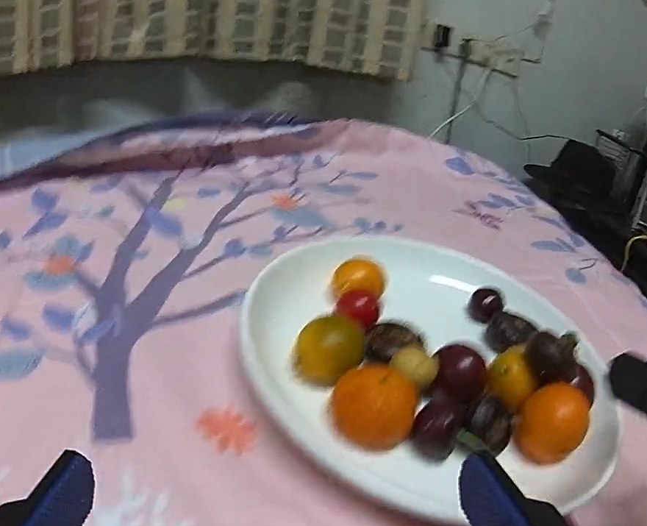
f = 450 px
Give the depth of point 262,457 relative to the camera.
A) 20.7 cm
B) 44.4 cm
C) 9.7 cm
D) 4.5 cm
A
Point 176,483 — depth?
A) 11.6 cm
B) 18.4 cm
B
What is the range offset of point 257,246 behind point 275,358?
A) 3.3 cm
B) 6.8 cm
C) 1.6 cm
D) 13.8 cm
D
